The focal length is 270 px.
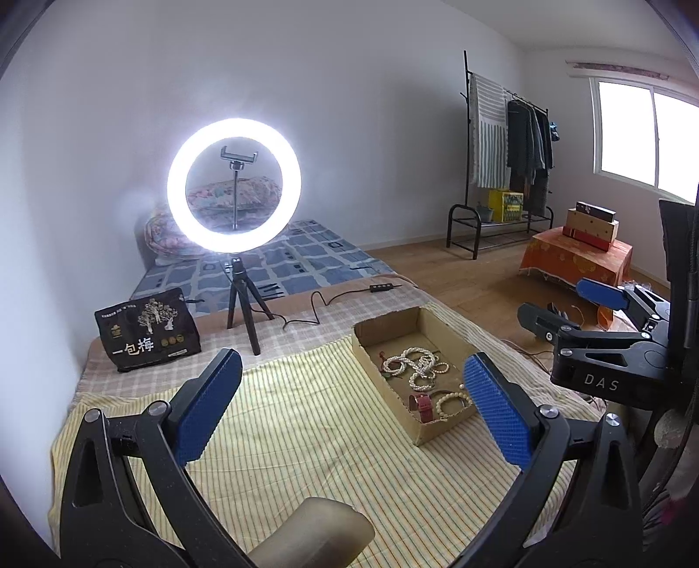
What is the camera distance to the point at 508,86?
2.02 metres

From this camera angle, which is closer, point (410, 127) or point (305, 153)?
point (305, 153)

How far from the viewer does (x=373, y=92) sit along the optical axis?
163.5 centimetres

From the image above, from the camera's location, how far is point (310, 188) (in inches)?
68.47

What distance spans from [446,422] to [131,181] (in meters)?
1.43

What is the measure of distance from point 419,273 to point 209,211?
127.4 centimetres

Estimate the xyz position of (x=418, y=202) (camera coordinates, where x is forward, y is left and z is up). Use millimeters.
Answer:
(2142, -569, 609)

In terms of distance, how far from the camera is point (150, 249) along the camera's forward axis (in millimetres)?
1029

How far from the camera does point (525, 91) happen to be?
2.15m

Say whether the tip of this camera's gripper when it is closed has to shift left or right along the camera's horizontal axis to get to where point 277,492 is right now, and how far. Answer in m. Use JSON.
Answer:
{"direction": "left", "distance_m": 0.095}

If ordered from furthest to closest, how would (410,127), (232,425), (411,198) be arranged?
(411,198)
(410,127)
(232,425)

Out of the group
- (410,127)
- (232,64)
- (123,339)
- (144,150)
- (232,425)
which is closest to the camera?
(232,425)

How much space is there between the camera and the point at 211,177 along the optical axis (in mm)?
1381

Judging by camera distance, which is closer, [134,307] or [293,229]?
[134,307]

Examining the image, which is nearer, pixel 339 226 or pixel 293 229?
pixel 293 229

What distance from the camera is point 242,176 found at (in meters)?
1.50

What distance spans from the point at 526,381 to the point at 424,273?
1.31m

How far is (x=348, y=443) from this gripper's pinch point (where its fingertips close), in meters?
0.29

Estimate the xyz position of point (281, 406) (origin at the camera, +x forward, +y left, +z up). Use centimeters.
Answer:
(40.0, 11.5, -21.6)

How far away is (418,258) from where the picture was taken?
194.9 centimetres

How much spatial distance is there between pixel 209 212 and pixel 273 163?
0.79m

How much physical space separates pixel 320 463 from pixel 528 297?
4.904 ft

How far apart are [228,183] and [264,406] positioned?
3.587ft

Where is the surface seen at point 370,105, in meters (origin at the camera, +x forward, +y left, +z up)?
(1.669, -0.147, 1.230)

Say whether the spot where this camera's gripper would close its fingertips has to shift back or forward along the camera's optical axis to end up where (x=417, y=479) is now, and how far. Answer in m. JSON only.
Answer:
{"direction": "forward", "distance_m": 0.141}

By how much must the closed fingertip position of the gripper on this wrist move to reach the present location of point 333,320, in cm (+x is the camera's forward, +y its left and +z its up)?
(50.8, 4.0, -7.1)

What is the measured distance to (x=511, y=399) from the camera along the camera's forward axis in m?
0.07
